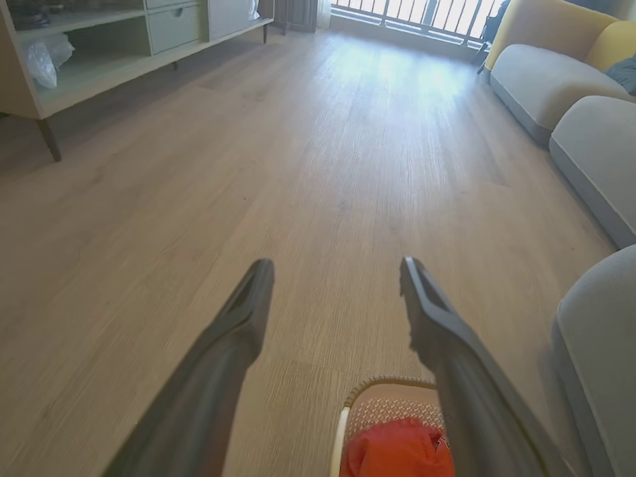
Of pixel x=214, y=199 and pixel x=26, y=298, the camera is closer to pixel x=26, y=298.
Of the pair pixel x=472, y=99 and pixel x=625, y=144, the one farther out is pixel x=472, y=99.
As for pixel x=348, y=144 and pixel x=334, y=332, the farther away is pixel x=348, y=144.
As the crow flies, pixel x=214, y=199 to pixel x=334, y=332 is 53.1 cm.
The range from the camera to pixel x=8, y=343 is 60.4 cm.
